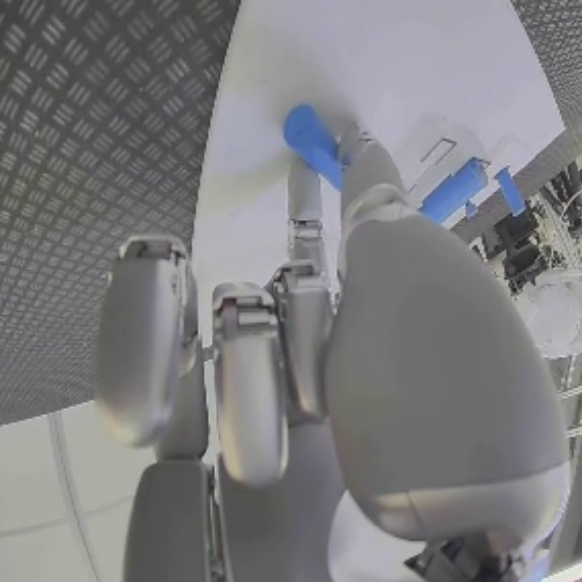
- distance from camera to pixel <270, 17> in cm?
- 6.4 centimetres
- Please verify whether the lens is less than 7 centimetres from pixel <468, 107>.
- no
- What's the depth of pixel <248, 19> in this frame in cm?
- 6.2 centimetres
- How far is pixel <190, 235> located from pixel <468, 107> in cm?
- 17.3 centimetres
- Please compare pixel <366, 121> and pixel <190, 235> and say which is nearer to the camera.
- pixel <366, 121>
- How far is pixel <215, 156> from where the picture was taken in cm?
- 10.3 centimetres
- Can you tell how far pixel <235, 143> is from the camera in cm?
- 10.1 centimetres
